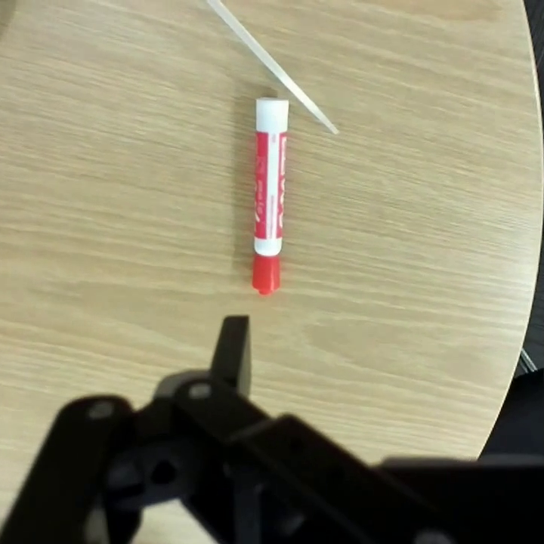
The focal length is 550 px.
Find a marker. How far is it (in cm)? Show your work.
Location: (270, 106)
Edges: (268, 294), (272, 98)
Apparent span = √((272 − 268)² + (294 − 98)²) = 196 px
Real span ≈ 11.7 cm
Depth = focal length × real span / apparent span = 550 × 11.7 / 196 = 32.8 cm
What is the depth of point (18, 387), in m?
0.368
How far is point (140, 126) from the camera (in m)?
0.317
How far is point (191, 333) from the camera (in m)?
0.369
